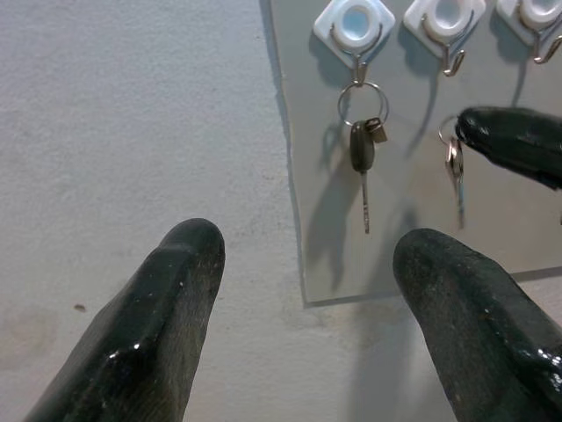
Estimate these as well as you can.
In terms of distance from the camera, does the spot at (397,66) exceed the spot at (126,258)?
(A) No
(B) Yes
A
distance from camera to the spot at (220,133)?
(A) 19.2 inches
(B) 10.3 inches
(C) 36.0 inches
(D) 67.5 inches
B
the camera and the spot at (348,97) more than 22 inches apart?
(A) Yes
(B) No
B
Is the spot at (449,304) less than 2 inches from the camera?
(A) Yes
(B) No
B
